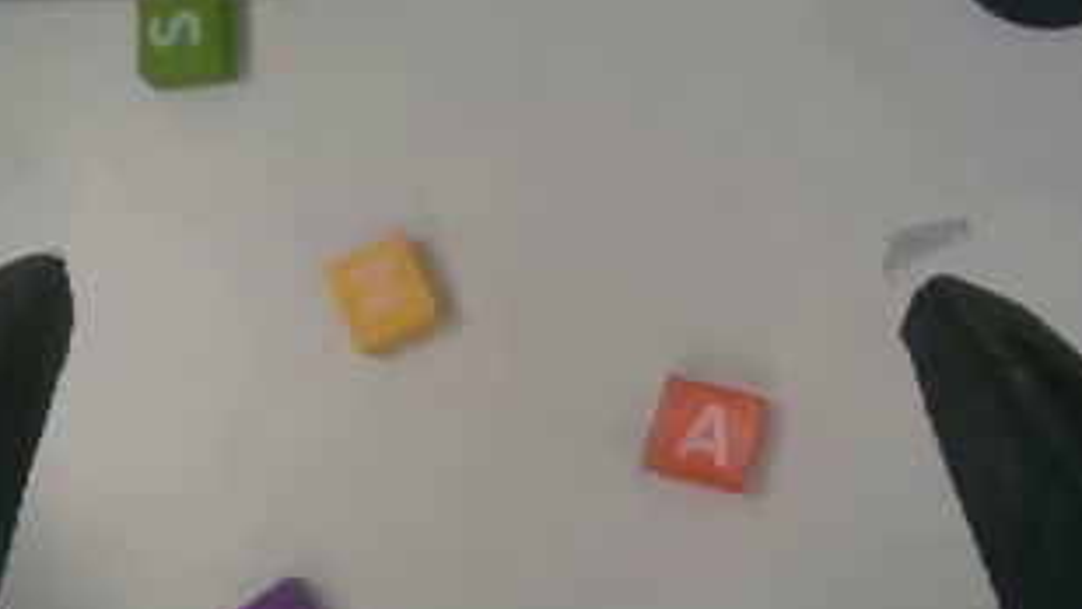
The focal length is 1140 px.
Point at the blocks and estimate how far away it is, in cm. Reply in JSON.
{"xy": [709, 439], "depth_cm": 33.9}
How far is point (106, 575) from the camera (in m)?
0.384
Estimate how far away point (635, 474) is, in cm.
35.7
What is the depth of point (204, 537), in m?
0.379
